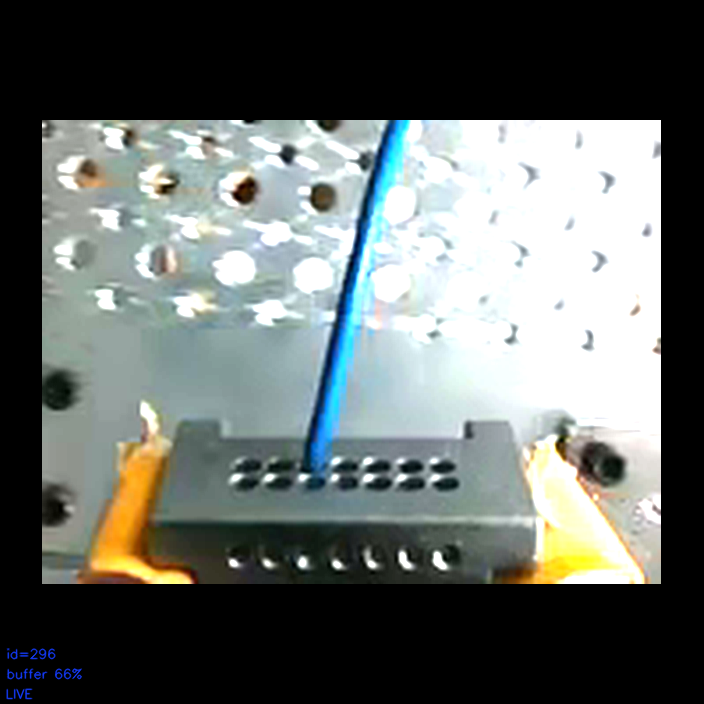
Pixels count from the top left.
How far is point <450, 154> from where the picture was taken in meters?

0.266

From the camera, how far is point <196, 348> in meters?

0.270

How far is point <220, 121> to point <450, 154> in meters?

0.058

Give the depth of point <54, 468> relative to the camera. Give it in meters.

0.272

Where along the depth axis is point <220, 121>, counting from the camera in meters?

0.263

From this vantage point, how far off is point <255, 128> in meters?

0.264

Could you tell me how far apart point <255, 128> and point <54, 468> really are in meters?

0.101

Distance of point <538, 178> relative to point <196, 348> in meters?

0.097

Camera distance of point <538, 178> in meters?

0.268

